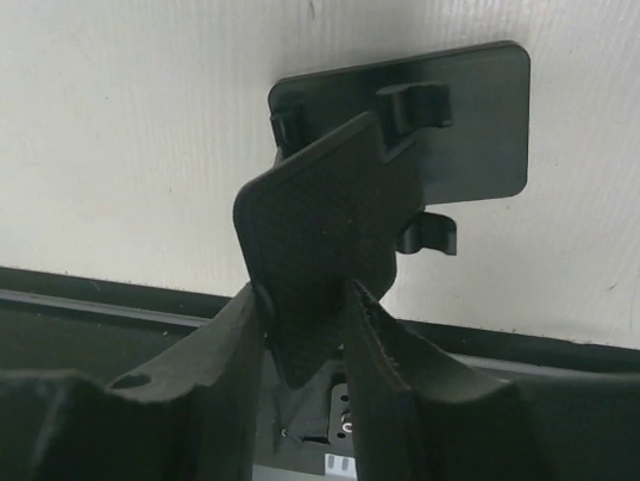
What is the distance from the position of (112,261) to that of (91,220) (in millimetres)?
30

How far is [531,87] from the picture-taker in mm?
202

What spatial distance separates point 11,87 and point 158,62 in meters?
0.087

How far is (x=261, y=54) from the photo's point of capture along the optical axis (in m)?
0.210

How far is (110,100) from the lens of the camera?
232 mm

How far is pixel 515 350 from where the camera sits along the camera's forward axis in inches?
11.27

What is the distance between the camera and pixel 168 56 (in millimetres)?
216

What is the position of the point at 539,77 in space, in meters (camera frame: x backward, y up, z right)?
(-0.200, 0.070, 0.094)

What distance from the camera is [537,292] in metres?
0.259

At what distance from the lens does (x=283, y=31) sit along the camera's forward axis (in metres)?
0.204

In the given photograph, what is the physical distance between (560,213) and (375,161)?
0.408 ft

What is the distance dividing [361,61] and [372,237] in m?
0.090

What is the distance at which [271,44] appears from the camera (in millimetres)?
207

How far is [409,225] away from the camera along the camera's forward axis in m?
0.185

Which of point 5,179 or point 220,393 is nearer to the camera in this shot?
point 220,393

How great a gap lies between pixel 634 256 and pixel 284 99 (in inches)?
7.57

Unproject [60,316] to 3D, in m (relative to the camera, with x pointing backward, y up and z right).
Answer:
(-0.323, -0.054, -0.185)

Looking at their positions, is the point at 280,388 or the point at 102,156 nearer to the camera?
the point at 102,156

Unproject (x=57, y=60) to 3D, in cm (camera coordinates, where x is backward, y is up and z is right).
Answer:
(-22.4, 9.0, -13.1)

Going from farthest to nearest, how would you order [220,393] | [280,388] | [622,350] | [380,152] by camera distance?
1. [280,388]
2. [622,350]
3. [380,152]
4. [220,393]

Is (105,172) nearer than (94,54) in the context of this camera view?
No

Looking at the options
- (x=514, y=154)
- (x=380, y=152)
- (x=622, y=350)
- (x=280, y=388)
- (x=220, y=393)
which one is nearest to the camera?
(x=220, y=393)

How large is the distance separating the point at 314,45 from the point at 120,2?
0.300ft
